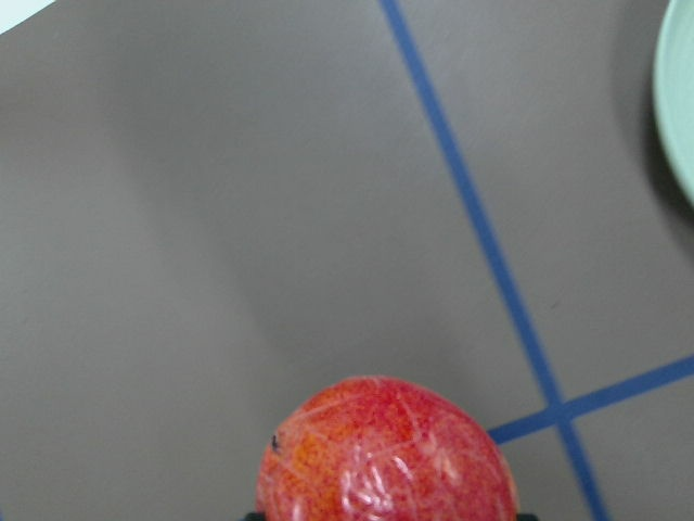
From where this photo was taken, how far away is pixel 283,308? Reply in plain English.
That's 328 mm.

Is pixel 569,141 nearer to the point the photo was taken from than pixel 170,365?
yes

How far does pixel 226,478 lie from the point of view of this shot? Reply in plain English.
Estimated at 329 mm.

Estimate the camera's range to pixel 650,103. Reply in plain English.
Pixel 650,103 sits about 286 mm away.

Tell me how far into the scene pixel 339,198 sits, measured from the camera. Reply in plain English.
Pixel 339,198 sits about 324 mm away.

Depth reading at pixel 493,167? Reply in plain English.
About 306 mm.

